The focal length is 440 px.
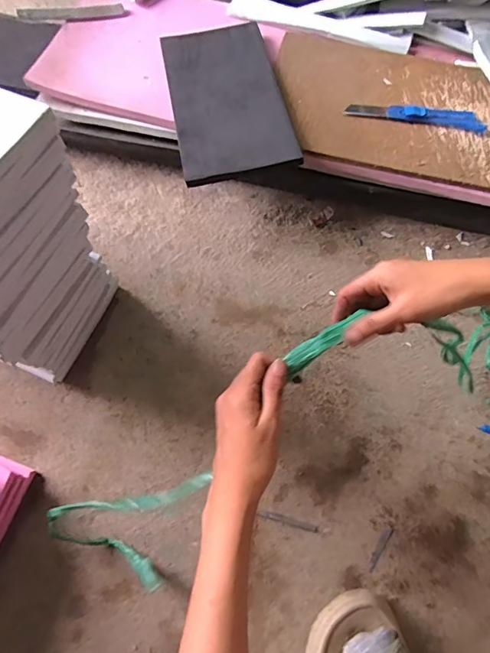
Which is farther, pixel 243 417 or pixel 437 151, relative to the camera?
pixel 437 151

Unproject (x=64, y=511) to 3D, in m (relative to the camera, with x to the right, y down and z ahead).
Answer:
(-0.182, 0.187, 0.444)

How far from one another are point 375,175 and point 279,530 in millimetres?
471

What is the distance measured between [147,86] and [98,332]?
367 millimetres

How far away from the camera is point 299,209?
2.218 feet

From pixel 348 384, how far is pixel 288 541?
0.674ft

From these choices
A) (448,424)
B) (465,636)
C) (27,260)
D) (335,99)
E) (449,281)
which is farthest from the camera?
(335,99)

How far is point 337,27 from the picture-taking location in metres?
0.685

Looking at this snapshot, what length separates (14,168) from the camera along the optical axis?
0.332m

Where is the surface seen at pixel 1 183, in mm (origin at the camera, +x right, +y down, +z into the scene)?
(-181, -107, 327)

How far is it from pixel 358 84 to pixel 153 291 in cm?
42.4

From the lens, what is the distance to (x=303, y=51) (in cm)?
66.6

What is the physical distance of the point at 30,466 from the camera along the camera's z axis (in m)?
0.537

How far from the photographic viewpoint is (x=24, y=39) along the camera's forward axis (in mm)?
791

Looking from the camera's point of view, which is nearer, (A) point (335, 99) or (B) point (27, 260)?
(B) point (27, 260)

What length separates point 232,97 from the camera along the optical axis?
0.614 m

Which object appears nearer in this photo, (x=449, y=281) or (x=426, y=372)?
(x=449, y=281)

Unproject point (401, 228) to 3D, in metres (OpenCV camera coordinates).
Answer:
(0.236, -0.148, 0.663)

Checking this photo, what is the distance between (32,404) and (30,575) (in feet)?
0.641

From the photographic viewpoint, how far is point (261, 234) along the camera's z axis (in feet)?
2.176

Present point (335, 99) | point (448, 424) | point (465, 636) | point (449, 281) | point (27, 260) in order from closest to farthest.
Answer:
point (449, 281), point (27, 260), point (465, 636), point (448, 424), point (335, 99)

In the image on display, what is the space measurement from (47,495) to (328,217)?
53.7 cm

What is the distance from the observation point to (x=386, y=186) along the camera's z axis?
60.6cm
